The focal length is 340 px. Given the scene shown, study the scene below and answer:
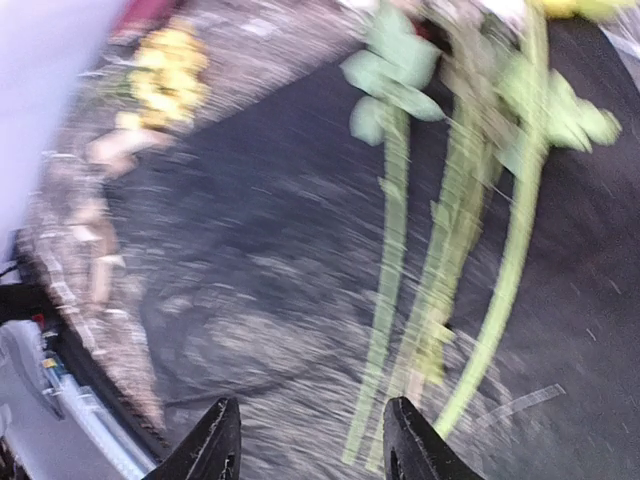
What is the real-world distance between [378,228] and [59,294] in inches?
18.79

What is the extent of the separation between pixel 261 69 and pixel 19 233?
1.959ft

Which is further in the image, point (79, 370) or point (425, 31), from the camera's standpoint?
point (79, 370)

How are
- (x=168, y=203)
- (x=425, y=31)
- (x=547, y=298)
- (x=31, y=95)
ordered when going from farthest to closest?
(x=31, y=95), (x=168, y=203), (x=425, y=31), (x=547, y=298)

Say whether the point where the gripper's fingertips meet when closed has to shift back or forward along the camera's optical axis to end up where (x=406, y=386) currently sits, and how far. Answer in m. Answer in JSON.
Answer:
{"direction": "forward", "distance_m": 0.144}

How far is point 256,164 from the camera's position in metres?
0.311

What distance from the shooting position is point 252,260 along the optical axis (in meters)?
0.299

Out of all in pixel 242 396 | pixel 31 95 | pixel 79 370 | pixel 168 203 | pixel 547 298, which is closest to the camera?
pixel 547 298

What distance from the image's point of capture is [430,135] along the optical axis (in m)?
0.254

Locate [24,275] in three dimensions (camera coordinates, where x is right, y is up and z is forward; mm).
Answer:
(-541, -66, 487)

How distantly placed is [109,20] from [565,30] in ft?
2.517

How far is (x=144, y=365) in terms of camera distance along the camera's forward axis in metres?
0.338

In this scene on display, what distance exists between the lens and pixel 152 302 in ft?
1.109

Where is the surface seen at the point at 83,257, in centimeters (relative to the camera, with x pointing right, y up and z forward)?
(-31.7, -2.4, 40.5)

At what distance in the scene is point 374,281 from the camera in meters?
0.257

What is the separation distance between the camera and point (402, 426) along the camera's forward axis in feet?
0.253

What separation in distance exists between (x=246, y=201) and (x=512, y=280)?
0.233m

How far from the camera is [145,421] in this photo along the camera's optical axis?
0.332 metres

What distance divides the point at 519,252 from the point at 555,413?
0.424 feet

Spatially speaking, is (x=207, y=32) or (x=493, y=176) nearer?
(x=493, y=176)

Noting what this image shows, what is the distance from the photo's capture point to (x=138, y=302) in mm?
347

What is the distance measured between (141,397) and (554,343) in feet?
1.359

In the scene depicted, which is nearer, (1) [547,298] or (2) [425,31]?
(1) [547,298]

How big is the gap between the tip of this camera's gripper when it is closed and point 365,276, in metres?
0.174

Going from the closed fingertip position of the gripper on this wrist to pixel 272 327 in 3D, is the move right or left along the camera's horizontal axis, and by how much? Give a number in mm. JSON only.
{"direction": "left", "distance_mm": 33}

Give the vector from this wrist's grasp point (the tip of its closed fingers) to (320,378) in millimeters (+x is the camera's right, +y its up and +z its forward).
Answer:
(7, -60, 169)

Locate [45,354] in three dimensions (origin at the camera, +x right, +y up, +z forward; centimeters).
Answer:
(-44.2, -19.0, 42.9)
